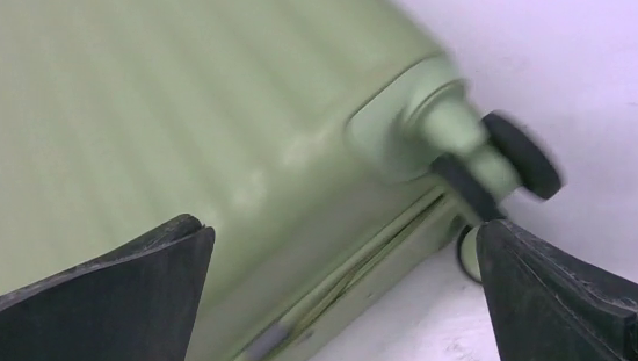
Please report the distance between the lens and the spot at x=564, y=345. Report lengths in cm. 9.0 centimeters or so.
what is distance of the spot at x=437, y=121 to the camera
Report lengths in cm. 23.2 centimeters or so.
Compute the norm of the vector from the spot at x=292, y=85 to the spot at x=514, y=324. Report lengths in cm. That's roughly 18.0 centimeters.
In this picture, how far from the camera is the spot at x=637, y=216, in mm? 389 millimeters from the camera.
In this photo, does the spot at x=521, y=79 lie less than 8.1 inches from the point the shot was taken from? nope
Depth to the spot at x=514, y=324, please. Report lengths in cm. Estimated at 11.6 centimeters.
